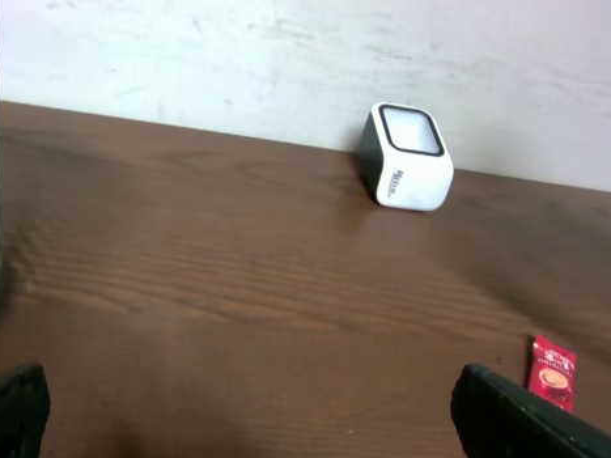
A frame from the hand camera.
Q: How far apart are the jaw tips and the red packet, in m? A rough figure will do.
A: 0.34
